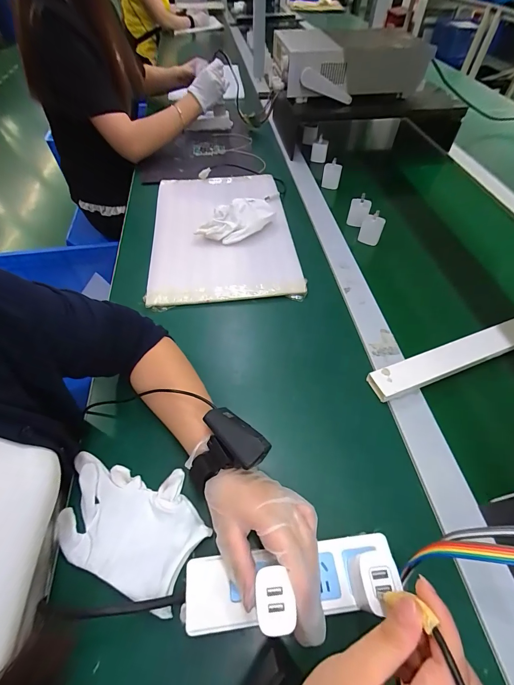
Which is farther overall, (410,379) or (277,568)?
(410,379)

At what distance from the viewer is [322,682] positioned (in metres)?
0.19

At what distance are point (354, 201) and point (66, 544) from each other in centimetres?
72.7

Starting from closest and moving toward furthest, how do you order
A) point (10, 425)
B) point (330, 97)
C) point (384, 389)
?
point (10, 425) < point (384, 389) < point (330, 97)

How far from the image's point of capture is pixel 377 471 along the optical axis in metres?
0.43

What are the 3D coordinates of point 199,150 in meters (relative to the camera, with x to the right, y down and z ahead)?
(-0.155, -0.518, 0.831)

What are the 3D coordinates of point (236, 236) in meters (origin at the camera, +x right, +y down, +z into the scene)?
(-0.040, -0.206, 0.599)

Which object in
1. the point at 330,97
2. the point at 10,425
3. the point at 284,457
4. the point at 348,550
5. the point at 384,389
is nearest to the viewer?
the point at 10,425

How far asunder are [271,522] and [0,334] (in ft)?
0.85

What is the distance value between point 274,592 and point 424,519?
0.24 metres

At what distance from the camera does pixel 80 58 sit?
0.65m

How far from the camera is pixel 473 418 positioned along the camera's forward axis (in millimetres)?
697

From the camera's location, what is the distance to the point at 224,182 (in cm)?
74.5

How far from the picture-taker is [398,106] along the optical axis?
75.0cm

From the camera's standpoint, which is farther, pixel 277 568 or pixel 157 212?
pixel 157 212

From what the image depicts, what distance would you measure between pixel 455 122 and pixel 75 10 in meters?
0.92

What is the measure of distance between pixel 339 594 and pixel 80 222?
1537mm

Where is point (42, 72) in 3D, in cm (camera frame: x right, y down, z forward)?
(-46.5, -58.6, 66.9)

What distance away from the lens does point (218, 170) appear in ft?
2.39

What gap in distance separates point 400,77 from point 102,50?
29.48 inches

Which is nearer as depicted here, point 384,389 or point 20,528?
point 20,528

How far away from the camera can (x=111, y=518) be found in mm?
332

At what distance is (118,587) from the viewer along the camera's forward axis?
0.958ft
